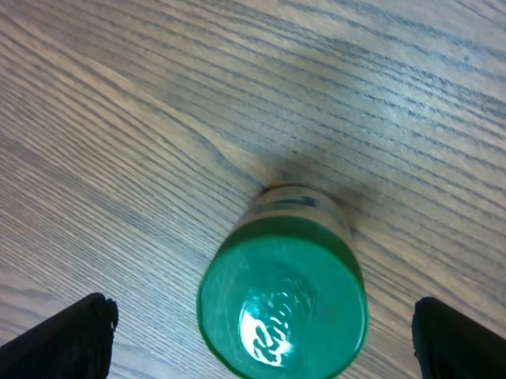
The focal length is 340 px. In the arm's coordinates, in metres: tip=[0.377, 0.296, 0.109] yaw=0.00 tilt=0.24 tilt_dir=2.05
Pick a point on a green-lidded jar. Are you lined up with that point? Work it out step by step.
Green-lidded jar: pixel (281, 304)
Spot straight below the gripper: (279, 269)
Offset right in the picture ≈ 0.001 m
Offset up in the picture ≈ -0.013 m
Picture right, in the arm's axes = (cos(yaw), sin(yaw)) = (cos(0.00), sin(0.00)) = (1.000, 0.000)
Picture up, in the arm's axes = (-sin(yaw), cos(yaw)) = (0.000, 1.000)
Move = offset right × picture right + offset up × picture up = 0.001 × (1.000, 0.000) + (-0.013) × (0.000, 1.000) = (0.001, -0.013) m
Target = tip + move = (0.377, 0.296) + (0.001, -0.013) = (0.378, 0.283) m
Length of the move = √(0.001² + (-0.013)²) = 0.013 m
Lined up (within 0.02 m)? 0.013 < 0.02, so yes
